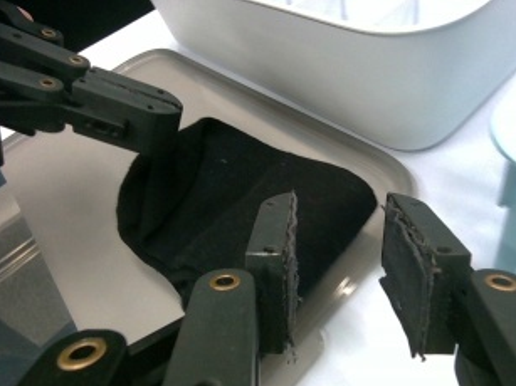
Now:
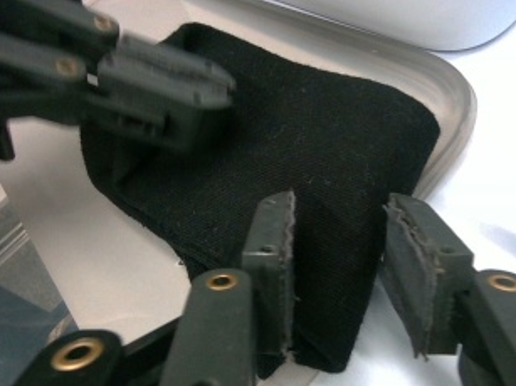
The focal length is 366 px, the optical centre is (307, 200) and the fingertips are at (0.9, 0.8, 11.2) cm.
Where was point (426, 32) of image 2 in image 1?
[382, 134]
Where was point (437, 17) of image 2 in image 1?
[388, 126]
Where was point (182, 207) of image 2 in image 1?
[187, 249]
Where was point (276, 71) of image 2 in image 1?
[264, 153]
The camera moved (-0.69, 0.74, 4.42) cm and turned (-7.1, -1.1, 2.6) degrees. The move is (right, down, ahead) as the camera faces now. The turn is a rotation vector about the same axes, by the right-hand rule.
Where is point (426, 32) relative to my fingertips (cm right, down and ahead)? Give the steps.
Same point in image 1: (382, 134)
Lens distortion: small
Corrected for the turn = (382, 134) rotated by (7.1, 1.1, -2.6) degrees = (388, 82)
Shift in y = 82 − 32 = 50 px
Pixels from centre = 82 − 200 = -118 px
Depth = (focal length × move down − pixels from centre × move ahead) ÷ shift = (366 × 0.74 − (-118) × 4.42) ÷ 50 = (270.84 − (-521.56)) ÷ 50 = 792.4 ÷ 50 = 15.8 cm
Right of the camera = (x − centre x) × depth ÷ focal length = (426 − 307) × 15.8 ÷ 366 = 5.1 cm
Down from the camera = (y − centre y) × depth ÷ focal length = (32 − 200) × 15.8 ÷ 366 = -7.3 cm
From the fingertips = (right, down, depth) − fingertips = (5.1, -7.3, 15.8) − (0.9, 0.8, 11.2) = (4.2, -8.1, 4.6) cm
Is that point where the fingertips would close? no
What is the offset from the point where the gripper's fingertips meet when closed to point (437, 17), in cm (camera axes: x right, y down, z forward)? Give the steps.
Same point in image 1: (388, 126)
Lens distortion: small
Corrected for the turn = (388, 126) rotated by (7.1, 1.1, -2.6) degrees = (394, 73)
Shift in y = 73 − 17 = 56 px
Pixels from centre = 73 − 200 = -127 px
Depth = (focal length × move down − pixels from centre × move ahead) ÷ shift = (366 × 0.74 − (-127) × 4.42) ÷ 56 = (270.84 − (-561.34)) ÷ 56 = 832.18 ÷ 56 = 14.9 cm
Right of the camera = (x − centre x) × depth ÷ focal length = (437 − 307) × 14.9 ÷ 366 = 5.3 cm
Down from the camera = (y − centre y) × depth ÷ focal length = (17 − 200) × 14.9 ÷ 366 = -7.5 cm
From the fingertips = (right, down, depth) − fingertips = (5.3, -7.5, 14.9) − (0.9, 0.8, 11.2) = (4.4, -8.3, 3.7) cm
Is that point where the fingertips would close? no
